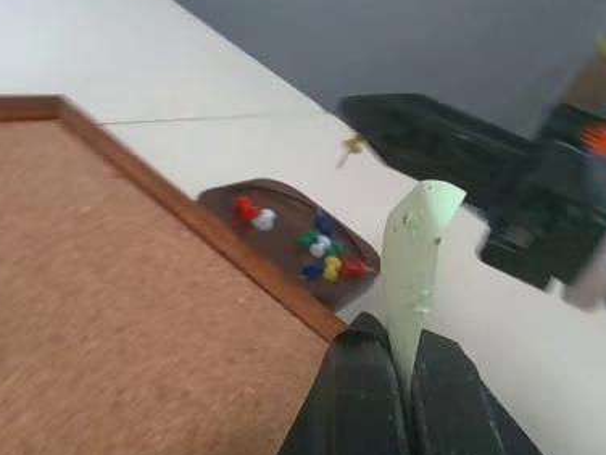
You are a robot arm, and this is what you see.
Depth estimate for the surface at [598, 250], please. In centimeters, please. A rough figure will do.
19 centimeters.

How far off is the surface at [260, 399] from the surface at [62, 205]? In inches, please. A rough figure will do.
4 inches.

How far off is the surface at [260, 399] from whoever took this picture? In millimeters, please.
207 millimeters.

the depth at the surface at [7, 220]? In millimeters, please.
225 millimeters.

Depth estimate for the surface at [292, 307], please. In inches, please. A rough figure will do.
10 inches.

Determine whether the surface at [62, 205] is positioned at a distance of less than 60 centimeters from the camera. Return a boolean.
True

